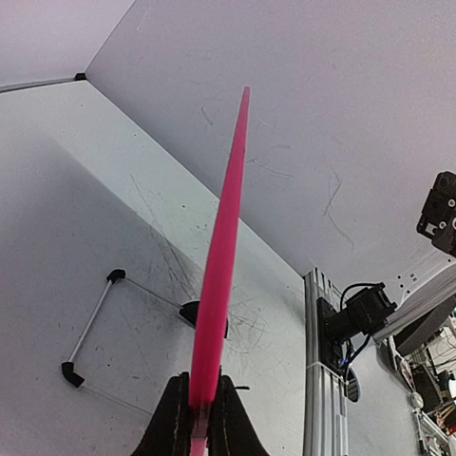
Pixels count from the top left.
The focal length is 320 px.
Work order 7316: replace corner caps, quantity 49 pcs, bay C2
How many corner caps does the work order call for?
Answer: 49 pcs
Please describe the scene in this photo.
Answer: Black gripper fingers at the bottom hold a long, tapered pink object over a scuffed white surface. A thin frame with black corners lies on the surface, and a plain, scratched pale panel rises behind it. On the right there are metal rails, a black device with cables, and some clutter at the edge.
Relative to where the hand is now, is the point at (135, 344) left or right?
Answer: To reach the point at (135, 344), the hand has to go left.
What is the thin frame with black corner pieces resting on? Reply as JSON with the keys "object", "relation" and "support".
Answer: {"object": "thin frame with black corner pieces", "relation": "on", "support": "white surface"}
